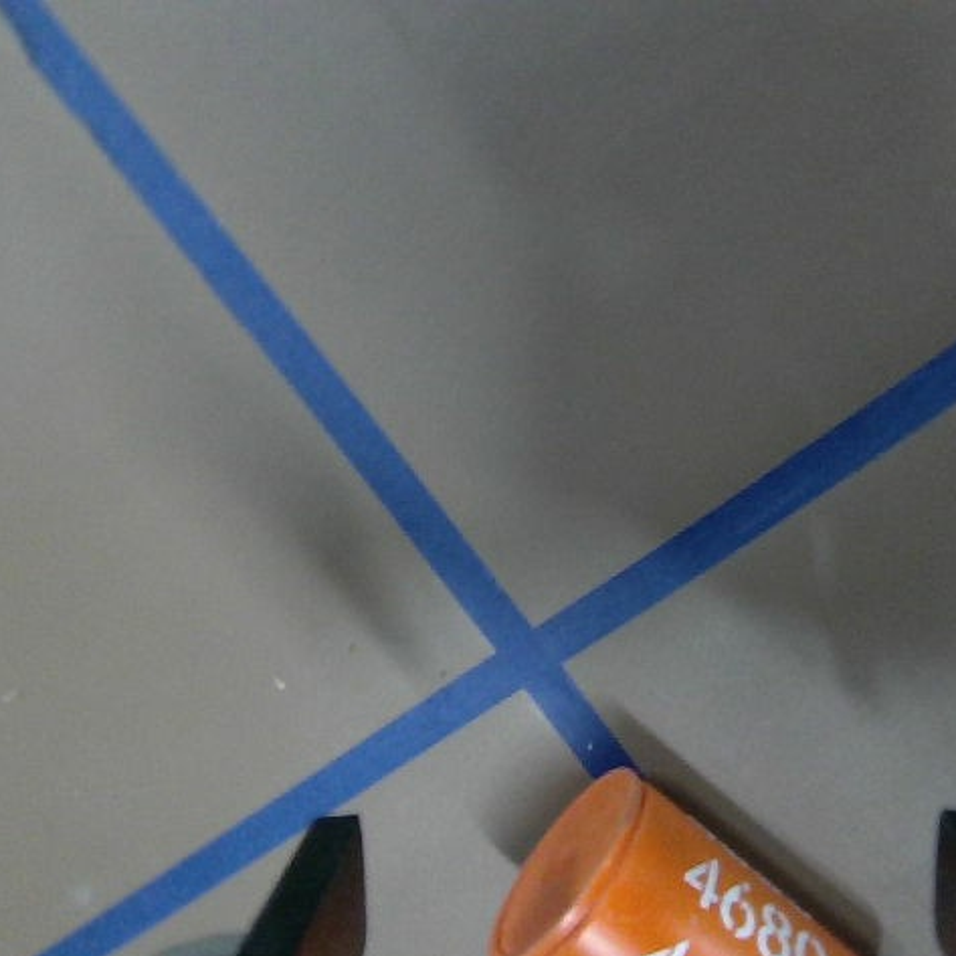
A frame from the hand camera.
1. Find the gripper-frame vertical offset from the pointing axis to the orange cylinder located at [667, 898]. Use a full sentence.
To bring the jaws onto the orange cylinder located at [667, 898] vertically in the wrist view, the gripper should travel 1.7 cm down.
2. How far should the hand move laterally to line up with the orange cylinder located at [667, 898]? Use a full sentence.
For the fingers to line up with the orange cylinder located at [667, 898], the hand should shift 0.3 cm to the right.
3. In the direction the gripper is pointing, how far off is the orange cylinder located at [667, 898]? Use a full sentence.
To be level with the orange cylinder located at [667, 898], the gripper must still advance 0.7 cm.
